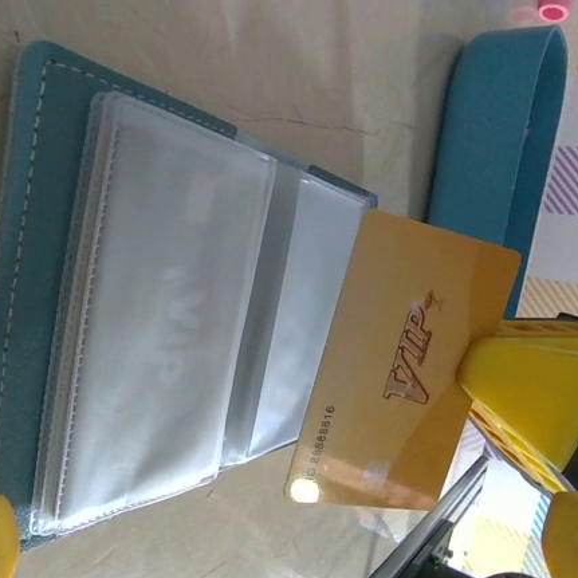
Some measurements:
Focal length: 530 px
**Question:** What advance is still needed to bring the fingertips level with the orange credit card at [402, 362]?
**Answer:** 6.3 cm

**Question:** the 3d offset from hand to the blue oval tray at [511, 122] in hand frame
**Answer:** Right by 11.4 cm, up by 4.9 cm, forward by 20.0 cm

**Question:** What's the horizontal offset of the orange credit card at [402, 362] from the tool tip in this view?
**Answer:** Right by 3.6 cm

